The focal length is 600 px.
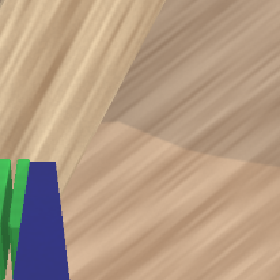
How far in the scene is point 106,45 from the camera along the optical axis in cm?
15.0

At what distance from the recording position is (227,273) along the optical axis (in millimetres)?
204

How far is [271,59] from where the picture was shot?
198 millimetres

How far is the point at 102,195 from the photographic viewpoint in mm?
192

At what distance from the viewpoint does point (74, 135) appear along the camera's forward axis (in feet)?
0.495

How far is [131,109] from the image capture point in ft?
0.624
